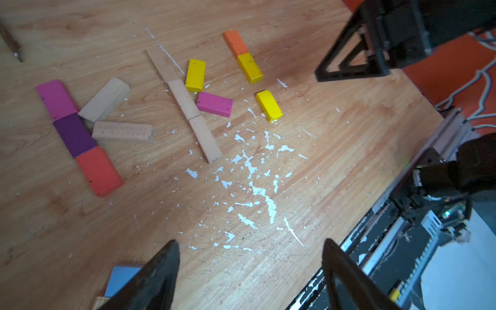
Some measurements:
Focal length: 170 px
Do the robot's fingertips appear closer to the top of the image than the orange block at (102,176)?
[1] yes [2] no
[2] no
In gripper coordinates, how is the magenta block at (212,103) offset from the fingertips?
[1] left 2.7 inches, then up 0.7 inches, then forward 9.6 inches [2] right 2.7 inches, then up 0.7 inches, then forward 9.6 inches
[1] left 2.7 inches, then up 0.7 inches, then forward 9.6 inches
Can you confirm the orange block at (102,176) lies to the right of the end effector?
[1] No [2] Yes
[1] No
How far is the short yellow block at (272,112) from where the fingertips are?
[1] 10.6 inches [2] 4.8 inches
[1] 10.6 inches
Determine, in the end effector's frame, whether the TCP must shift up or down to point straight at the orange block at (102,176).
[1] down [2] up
[1] down
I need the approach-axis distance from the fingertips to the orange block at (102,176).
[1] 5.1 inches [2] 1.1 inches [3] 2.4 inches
[1] 5.1 inches
